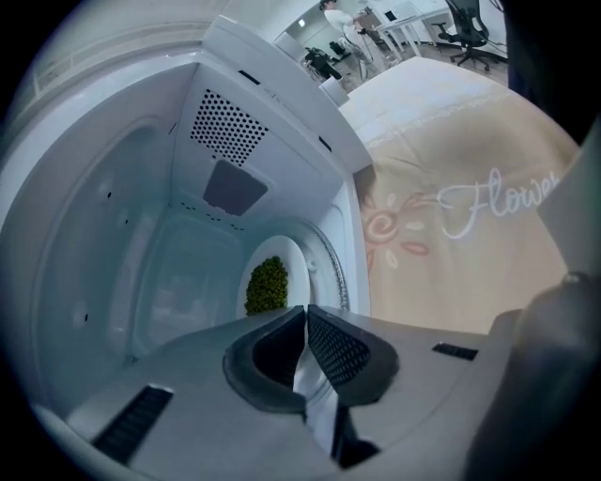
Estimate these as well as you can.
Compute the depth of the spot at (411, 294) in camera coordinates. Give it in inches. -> 4.2 in
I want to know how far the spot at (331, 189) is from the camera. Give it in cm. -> 15.3 cm
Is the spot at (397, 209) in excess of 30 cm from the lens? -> no
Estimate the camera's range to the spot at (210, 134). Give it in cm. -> 10.3 cm
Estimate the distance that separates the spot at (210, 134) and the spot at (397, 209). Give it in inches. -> 8.3 in
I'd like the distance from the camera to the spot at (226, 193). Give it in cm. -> 18.3 cm
